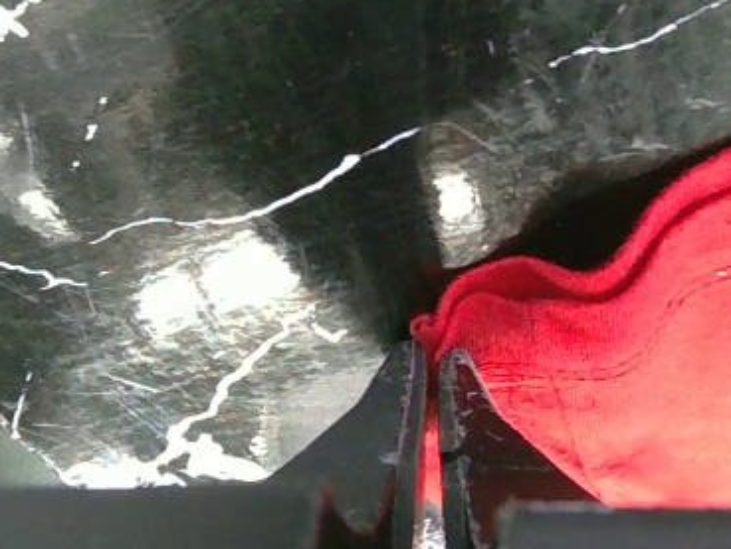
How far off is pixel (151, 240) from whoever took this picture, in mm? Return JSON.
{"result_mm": 129}

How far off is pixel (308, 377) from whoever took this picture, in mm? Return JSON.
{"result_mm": 153}

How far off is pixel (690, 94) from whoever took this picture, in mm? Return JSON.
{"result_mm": 120}

